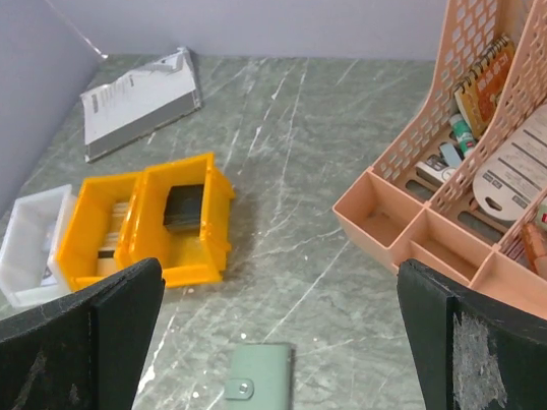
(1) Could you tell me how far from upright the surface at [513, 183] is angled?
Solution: 74°
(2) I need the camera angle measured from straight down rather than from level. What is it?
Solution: 36°
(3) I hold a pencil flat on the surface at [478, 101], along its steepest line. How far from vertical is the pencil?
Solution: 22°
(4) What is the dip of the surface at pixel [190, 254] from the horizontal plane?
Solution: 0°
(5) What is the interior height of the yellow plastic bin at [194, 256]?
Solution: 7.6 centimetres
